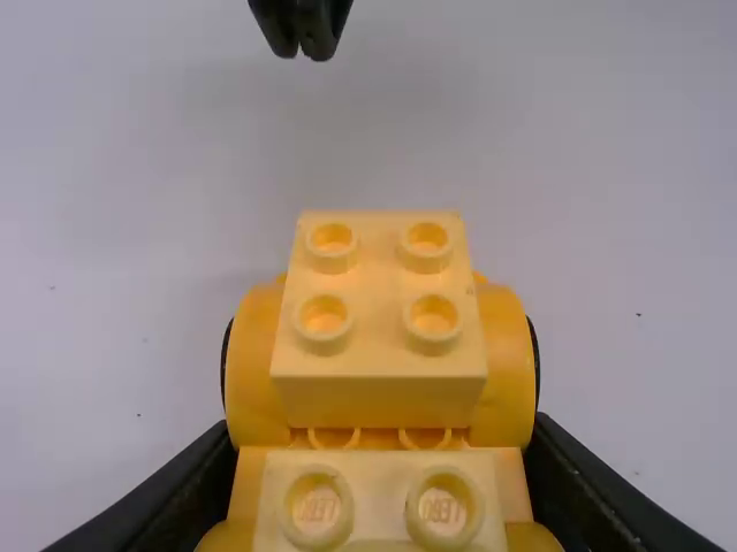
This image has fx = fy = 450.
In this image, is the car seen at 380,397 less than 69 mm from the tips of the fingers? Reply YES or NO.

YES

